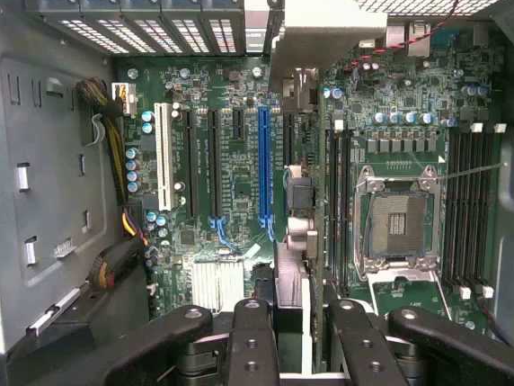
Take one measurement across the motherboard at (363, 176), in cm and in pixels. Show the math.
Actual span ≈ 31.8 cm
Endpoints: (125, 165), (496, 183)
Span in the image = √((496 − 125)² + (183 − 165)²) = 371 px
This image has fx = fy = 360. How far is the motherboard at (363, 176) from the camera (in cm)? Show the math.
Depth = focal length × actual span ÷ span in the image = 360 × 31.8 ÷ 371 = 30.9 cm
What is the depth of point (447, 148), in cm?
30.4
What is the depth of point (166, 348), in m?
0.091
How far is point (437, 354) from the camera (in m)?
0.094
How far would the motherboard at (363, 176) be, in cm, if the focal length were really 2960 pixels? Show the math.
Depth = focal length × actual span ÷ span in the image = 2960 × 31.8 ÷ 371 = 253.7 cm
